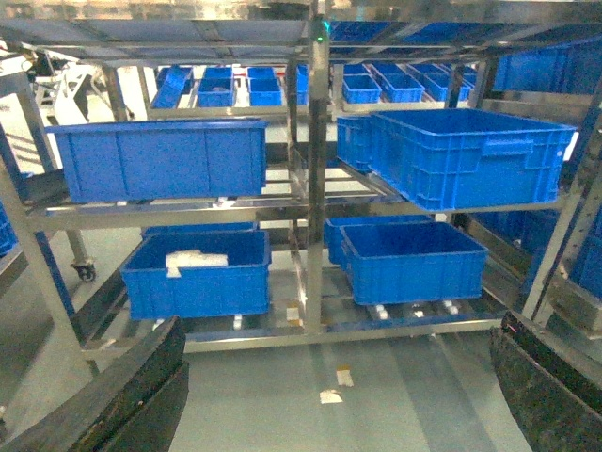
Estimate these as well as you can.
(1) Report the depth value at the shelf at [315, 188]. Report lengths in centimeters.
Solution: about 87.1 centimeters
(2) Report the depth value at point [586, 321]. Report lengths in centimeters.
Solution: about 108.4 centimeters
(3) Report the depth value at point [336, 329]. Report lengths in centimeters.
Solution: about 112.1 centimeters
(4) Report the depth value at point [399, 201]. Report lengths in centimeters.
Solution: about 90.2 centimeters
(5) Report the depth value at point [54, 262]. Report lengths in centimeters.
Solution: about 93.5 centimeters
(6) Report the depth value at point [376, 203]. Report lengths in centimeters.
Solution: about 90.5 centimeters
